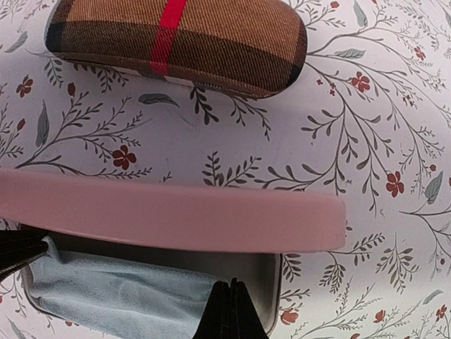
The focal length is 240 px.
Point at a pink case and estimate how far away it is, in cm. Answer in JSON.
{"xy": [215, 219], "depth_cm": 5.0}
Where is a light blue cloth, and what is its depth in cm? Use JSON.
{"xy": [124, 299], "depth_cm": 11.3}
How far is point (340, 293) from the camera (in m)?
0.136
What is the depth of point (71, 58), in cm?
11.3
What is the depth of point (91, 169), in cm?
12.9
